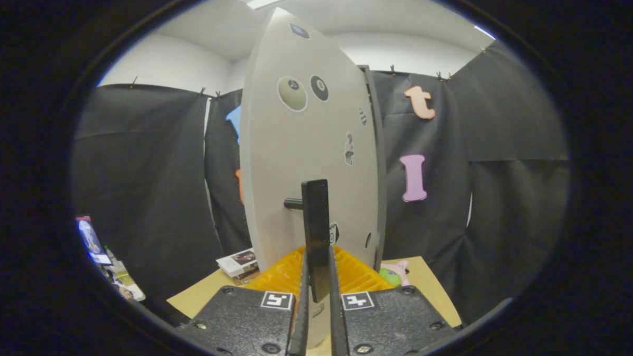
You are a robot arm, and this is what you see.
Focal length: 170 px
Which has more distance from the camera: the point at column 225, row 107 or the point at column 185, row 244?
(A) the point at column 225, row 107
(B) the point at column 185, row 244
(A) the point at column 225, row 107
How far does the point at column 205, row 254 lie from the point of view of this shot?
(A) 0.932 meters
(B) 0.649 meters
(A) 0.932 meters
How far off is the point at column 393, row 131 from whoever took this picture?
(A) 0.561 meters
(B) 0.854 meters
(B) 0.854 meters
